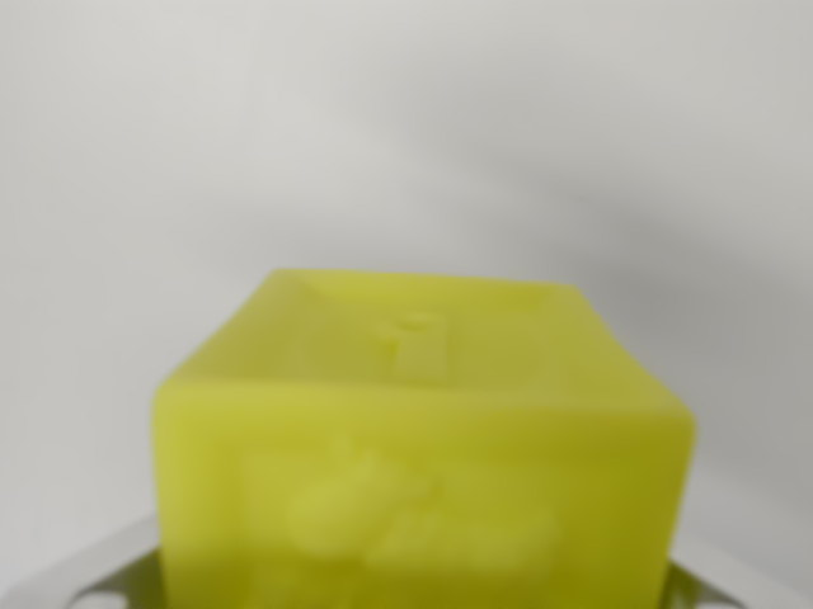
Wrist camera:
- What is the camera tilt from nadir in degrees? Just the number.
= 16
